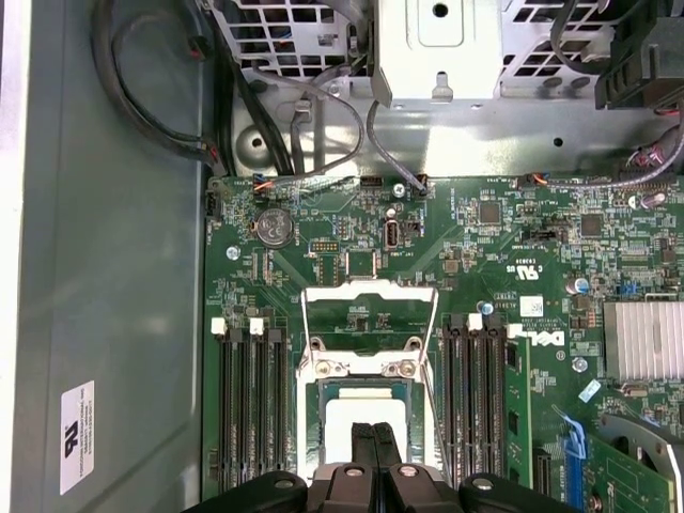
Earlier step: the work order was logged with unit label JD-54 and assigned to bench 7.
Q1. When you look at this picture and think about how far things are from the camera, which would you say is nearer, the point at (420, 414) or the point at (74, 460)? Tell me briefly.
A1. Going with the point at (74, 460).

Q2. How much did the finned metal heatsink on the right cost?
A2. Can't tell from the photo

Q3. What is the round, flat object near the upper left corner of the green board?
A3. A coin cell battery

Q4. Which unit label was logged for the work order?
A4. JD-54

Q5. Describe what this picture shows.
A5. A black gripper reaches over an open CPU socket on a green circuit board inside a metal computer case.

